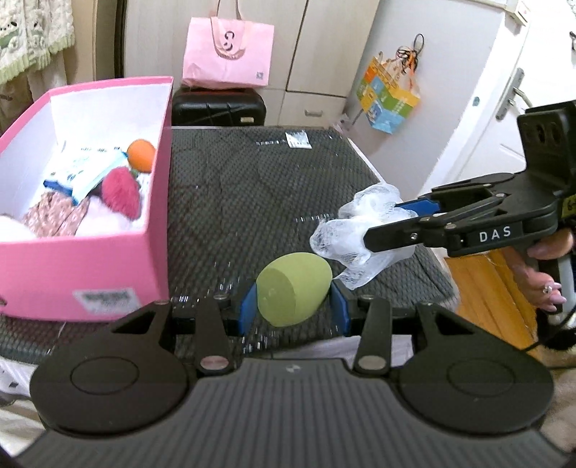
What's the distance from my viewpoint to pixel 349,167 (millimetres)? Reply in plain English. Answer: Pixel 349,167 lies at roughly 441 millimetres from the camera.
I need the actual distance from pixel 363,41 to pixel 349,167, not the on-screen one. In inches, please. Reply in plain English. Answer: Going straight from pixel 363,41 to pixel 349,167 covers 38.7 inches.
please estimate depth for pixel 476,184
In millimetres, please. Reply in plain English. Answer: From where the picture was taken, pixel 476,184 is about 198 millimetres away.
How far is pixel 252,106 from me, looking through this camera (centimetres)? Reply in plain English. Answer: Pixel 252,106 has a depth from the camera of 89.1 centimetres.
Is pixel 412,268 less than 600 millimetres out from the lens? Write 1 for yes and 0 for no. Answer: 1
